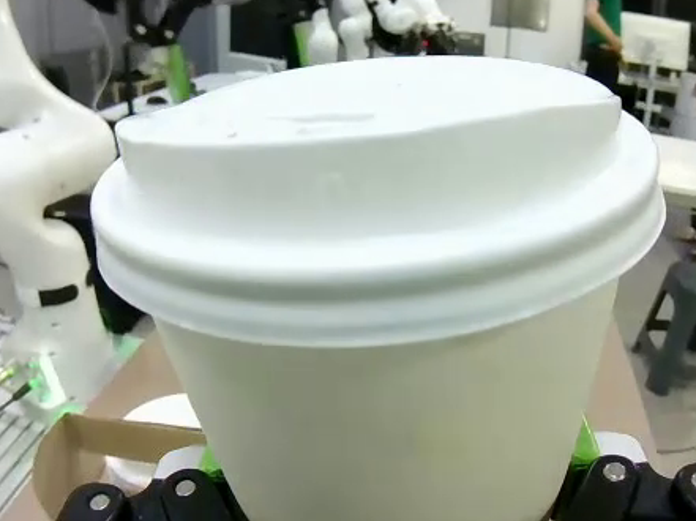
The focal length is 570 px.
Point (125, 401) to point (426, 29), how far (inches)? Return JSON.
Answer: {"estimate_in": 70.5}
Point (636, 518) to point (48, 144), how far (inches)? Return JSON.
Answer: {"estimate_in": 28.2}
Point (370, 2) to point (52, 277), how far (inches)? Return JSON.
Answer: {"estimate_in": 68.9}
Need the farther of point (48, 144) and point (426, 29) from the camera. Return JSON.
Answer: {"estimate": "point (426, 29)"}
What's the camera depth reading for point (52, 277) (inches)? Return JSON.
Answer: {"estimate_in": 27.1}
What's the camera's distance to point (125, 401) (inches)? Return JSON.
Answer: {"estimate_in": 23.2}
